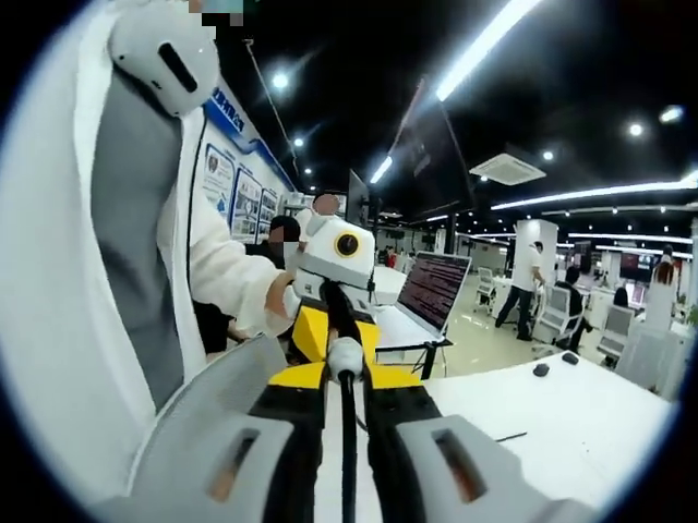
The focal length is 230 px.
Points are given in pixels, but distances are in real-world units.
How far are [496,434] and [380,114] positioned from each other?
2.926 metres

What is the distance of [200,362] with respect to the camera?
233 mm

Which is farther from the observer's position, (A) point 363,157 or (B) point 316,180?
(B) point 316,180

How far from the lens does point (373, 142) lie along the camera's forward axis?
3039mm

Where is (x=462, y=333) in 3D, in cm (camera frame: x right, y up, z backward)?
(165.5, -102.7, -293.5)

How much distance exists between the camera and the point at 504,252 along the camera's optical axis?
4.905 m

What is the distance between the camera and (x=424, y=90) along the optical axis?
447 mm

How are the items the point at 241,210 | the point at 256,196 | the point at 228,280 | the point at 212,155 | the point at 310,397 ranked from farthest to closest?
1. the point at 256,196
2. the point at 241,210
3. the point at 212,155
4. the point at 228,280
5. the point at 310,397

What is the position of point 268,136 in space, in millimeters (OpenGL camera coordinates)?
(-1148, 1817, -2797)

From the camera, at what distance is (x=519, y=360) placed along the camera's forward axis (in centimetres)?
200.3

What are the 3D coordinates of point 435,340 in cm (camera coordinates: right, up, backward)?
(24.1, -21.4, -58.1)

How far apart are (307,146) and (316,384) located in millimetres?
3799

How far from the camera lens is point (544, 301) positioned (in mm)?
2024

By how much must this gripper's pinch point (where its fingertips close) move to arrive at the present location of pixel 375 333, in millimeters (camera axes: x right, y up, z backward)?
(16, 8, -43)

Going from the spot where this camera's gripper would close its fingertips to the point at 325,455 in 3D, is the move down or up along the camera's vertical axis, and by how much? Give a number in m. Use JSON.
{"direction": "down", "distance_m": 0.300}

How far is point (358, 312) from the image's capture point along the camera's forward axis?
198 millimetres

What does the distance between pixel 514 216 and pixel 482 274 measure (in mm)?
2129

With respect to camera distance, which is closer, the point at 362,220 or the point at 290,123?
the point at 362,220

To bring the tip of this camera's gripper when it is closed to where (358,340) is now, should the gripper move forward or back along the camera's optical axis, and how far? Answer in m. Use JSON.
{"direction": "forward", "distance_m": 0.035}

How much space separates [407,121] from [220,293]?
0.710 metres

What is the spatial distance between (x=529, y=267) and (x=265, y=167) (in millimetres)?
4198

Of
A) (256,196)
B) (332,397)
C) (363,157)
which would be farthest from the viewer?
(363,157)

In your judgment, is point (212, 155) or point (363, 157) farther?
point (363, 157)

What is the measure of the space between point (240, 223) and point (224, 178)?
0.691 metres

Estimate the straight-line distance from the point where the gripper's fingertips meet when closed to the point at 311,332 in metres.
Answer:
0.038

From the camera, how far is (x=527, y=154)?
204.4 centimetres

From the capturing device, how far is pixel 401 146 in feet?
2.493
